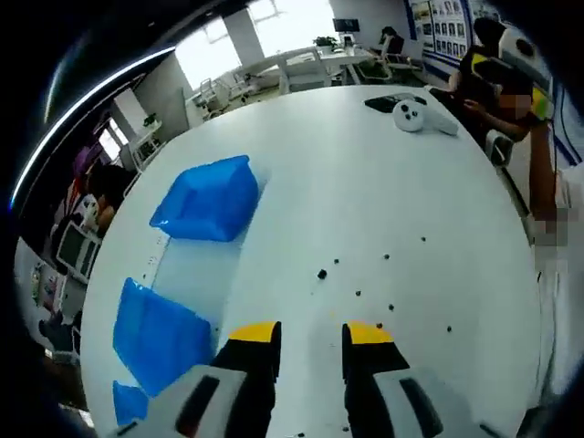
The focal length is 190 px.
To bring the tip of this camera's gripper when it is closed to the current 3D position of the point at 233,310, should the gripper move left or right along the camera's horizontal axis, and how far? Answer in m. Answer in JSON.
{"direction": "left", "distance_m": 0.078}

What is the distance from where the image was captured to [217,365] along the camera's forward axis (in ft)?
0.211

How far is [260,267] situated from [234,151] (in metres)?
0.308

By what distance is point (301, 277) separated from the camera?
0.193m

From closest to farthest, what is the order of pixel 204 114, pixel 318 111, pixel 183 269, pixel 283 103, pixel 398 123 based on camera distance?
pixel 183 269 < pixel 398 123 < pixel 318 111 < pixel 283 103 < pixel 204 114

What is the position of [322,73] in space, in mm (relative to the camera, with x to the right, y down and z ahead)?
(146, -1492, 1271)

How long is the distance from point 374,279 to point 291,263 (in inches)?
3.46

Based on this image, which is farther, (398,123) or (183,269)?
(398,123)

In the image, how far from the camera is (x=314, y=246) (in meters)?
0.208

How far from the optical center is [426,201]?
203mm

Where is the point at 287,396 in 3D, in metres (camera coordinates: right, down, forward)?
(-0.017, 0.147, 0.133)

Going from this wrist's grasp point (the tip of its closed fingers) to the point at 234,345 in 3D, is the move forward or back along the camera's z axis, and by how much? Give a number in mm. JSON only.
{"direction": "back", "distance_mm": 42}

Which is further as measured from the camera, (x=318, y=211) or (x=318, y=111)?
(x=318, y=111)

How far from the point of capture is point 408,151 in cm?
25.7

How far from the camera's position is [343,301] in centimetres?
17.1

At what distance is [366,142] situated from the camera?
0.946 feet

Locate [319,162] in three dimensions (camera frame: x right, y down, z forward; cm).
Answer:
(2.1, -11.6, 28.3)

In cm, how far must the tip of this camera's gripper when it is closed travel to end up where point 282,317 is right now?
6.2

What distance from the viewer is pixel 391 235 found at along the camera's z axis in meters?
0.193

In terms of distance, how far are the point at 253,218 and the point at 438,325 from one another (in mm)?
252

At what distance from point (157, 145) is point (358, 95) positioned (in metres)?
3.892

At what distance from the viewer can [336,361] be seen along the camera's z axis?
0.469 ft

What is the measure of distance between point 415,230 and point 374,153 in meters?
0.148

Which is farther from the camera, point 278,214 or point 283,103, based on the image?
point 283,103

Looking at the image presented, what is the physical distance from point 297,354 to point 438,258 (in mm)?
169

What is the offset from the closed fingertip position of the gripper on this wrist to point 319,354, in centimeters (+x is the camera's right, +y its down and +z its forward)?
(1.5, 5.4, 2.6)

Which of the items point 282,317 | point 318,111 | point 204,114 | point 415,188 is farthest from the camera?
point 204,114
